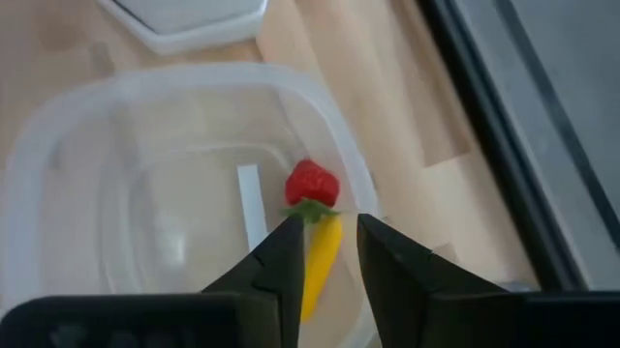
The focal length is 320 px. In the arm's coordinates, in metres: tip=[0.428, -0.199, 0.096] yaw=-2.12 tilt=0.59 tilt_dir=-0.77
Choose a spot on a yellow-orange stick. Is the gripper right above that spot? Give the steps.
Yellow-orange stick: pixel (320, 256)
Going straight down, the gripper lands at: (301, 235)
Error right in the image ≈ 0.007 m
Error up in the image ≈ -0.012 m
Image right, in the arm's axes = (cos(yaw), sin(yaw)) = (cos(-2.12), sin(-2.12)) = (-0.522, -0.853)
Image up, in the arm's axes = (-sin(yaw), cos(yaw)) = (0.853, -0.522)
Move = error right × image right + error up × image up = 0.007 × (-0.522, -0.853) + (-0.012) × (0.853, -0.522) = (-0.014, 0.000) m
Goal = tip + move = (0.428, -0.199) + (-0.014, 0.000) = (0.414, -0.199) m
Distance to move = √((-0.014)² + 0.000²) = 0.014 m
Lined up (within 0.02 m)? 0.014 < 0.02, so yes
